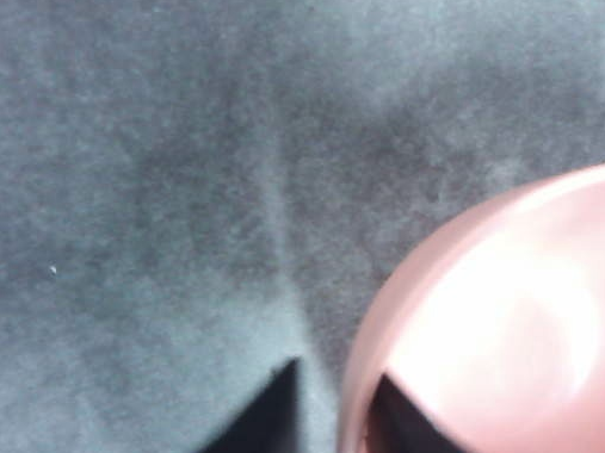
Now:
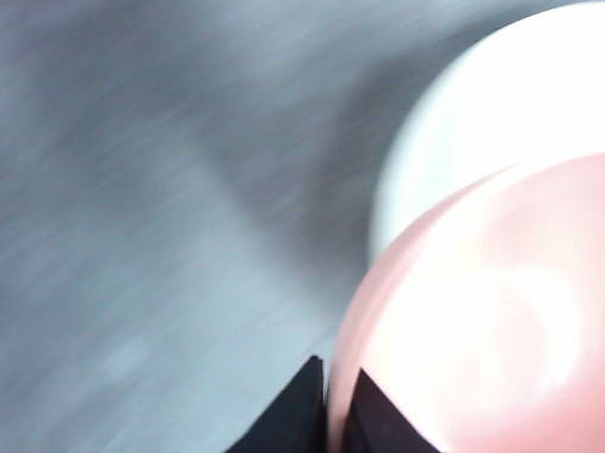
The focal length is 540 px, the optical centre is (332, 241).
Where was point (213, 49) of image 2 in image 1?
out of view
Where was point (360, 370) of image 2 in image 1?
on the gripper
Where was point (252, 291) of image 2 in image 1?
out of view
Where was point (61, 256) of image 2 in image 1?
out of view
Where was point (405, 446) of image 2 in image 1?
on the gripper
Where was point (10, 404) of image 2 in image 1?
[363, 179]
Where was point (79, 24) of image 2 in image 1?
out of view
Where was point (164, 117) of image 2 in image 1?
out of view
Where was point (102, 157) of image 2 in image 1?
out of view
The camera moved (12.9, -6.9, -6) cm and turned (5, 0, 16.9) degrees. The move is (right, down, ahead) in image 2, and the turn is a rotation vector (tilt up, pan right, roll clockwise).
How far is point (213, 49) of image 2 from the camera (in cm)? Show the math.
In image 1: out of view, so can't triangulate
Estimated depth ≈ 22.8 cm
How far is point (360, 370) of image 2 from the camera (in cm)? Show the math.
In image 1: it moves with the camera, so can't triangulate
Estimated depth ≈ 11.1 cm
